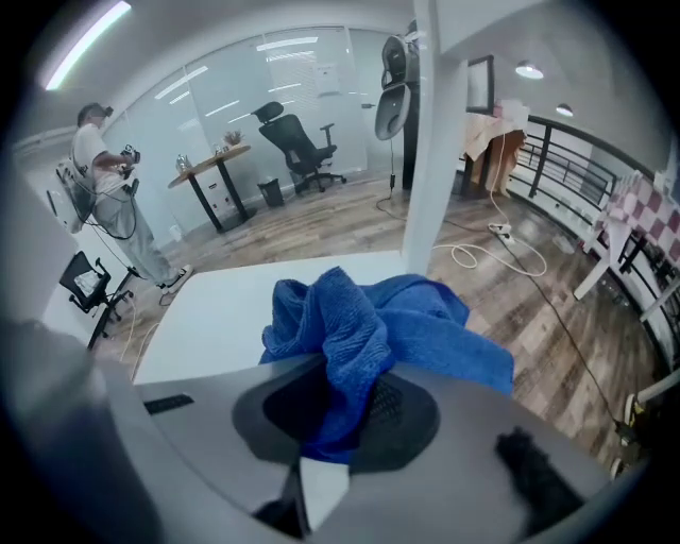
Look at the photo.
From the surface at [264, 240] to the seat at pixel [300, 142] it is 1.12m.
The z-distance from the camera to the surface at [202, 264] is 1.16m.
The photo places the surface at [233, 177] at a depth of 1.87m.
As the crow flies, the surface at [233, 177] to the surface at [323, 226] is 1.93m.
Of the surface at [264, 240] and the surface at [257, 220], the camera is farther from the surface at [257, 220].
The estimated depth of the surface at [437, 276] from the camera is 0.69m.
Measured in 3D, the distance from the surface at [257, 220] to the surface at [347, 138] is 1.85m.
Seen from the camera, the seat at pixel [300, 142] lies at a depth of 1.36m.
